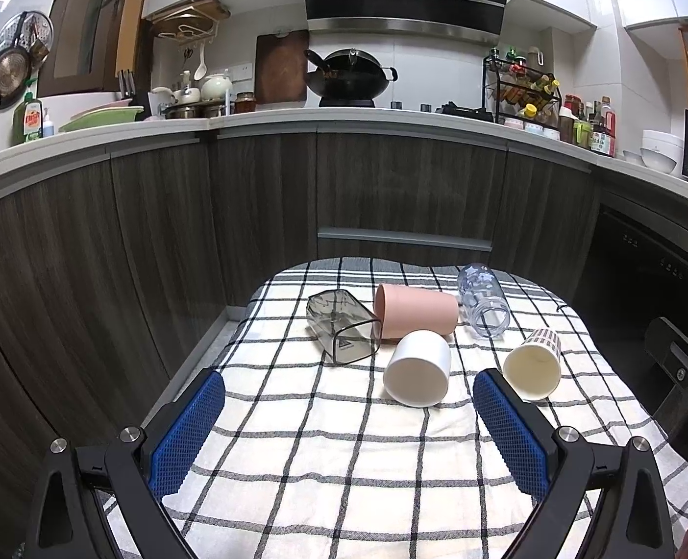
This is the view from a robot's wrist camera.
**How far into the scene is the white cup at 419,370, counting from the camera? Round it.**
28 centimetres

**How far back from the lens is the plaid paper cup at 534,362? Round it.**
28 centimetres

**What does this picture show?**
It shows a gripper's view of a group of cups lying on a checked cloth in a kitchen.

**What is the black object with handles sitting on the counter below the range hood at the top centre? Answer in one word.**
Wok

**How much distance lies between the checked cloth at 333,482 and the smoky grey square cup at 343,328, point to point? Round it.**
19 centimetres

**How far back from the lens is the checked cloth at 333,482? Round it.**
21 centimetres

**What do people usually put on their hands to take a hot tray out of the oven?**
Oven mitts

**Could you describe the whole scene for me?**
Several cups of different colours and materials lie on their sides on a black-and-white checked cloth, with two blue-padded gripper jaws in front of them. Behind is a kitchen with dark wood-look cabinets and a pale counter holding cookware, bottles and jars.

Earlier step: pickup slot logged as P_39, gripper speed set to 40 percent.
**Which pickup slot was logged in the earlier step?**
The pickup slot logged was P_39.

